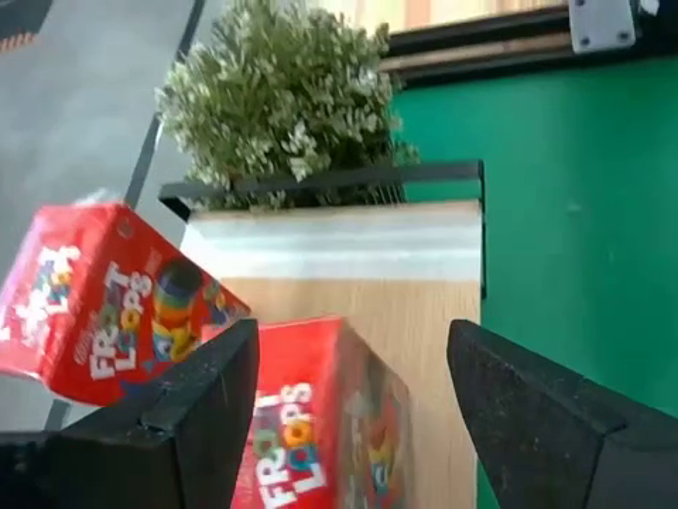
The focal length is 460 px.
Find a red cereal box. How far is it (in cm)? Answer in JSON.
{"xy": [106, 304], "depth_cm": 17.4}
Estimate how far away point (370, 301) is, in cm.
25.2
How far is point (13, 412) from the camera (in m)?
1.525
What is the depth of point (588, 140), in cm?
40.3
